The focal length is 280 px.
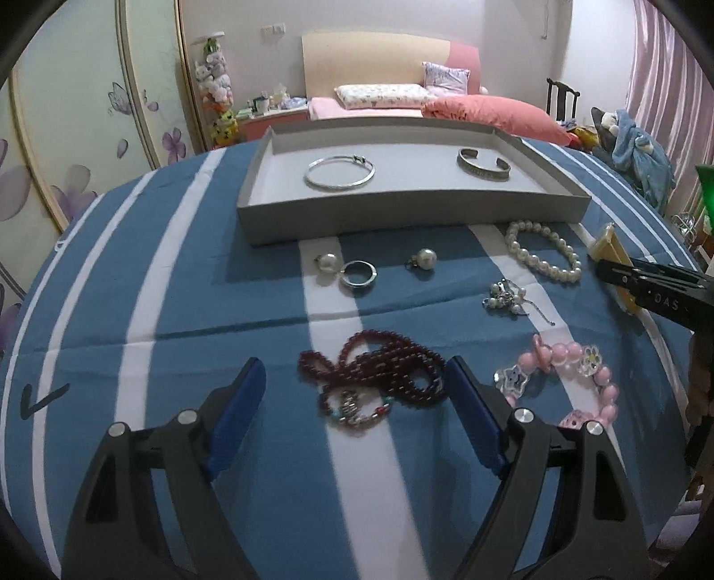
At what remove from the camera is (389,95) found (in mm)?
1441

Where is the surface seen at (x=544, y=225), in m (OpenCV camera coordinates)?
(0.167, -0.058, 0.197)

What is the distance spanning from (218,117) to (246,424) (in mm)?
2159

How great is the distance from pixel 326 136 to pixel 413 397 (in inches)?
12.39

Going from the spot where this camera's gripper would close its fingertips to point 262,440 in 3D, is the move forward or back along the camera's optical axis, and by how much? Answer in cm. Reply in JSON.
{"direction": "back", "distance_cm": 2.4}

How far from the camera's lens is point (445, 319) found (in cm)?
14.8

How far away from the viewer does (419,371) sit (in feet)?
0.419

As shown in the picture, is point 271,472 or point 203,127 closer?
point 271,472

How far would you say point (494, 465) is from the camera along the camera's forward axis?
6.1 centimetres

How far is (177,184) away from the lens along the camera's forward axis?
277 mm

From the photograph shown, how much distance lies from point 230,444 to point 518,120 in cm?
145.5

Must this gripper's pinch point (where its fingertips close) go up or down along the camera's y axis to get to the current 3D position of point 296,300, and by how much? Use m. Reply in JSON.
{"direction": "up", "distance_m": 0.029}

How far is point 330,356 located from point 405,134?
30.9cm

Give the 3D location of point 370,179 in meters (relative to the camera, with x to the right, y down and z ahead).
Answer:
(0.014, -0.107, 0.248)

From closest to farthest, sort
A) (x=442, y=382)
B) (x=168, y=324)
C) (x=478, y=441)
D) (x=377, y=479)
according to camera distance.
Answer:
(x=478, y=441), (x=377, y=479), (x=442, y=382), (x=168, y=324)

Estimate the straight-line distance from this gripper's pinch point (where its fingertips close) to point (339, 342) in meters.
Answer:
0.015

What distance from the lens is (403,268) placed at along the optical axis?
173 mm

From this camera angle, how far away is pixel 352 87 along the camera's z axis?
153.9cm

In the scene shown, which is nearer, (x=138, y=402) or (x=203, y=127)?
(x=138, y=402)

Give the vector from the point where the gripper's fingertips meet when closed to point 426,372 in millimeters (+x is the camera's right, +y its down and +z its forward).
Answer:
(35, 5, -3)

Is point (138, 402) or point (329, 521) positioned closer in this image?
point (329, 521)

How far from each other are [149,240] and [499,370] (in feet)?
0.969

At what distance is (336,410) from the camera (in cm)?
11.7

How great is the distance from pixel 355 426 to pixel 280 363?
49 mm

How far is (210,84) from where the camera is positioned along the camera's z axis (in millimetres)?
1274

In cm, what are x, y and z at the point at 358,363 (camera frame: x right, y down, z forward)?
(0.1, 3.4, 12.8)

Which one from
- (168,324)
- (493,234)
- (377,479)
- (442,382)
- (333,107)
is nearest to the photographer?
(377,479)
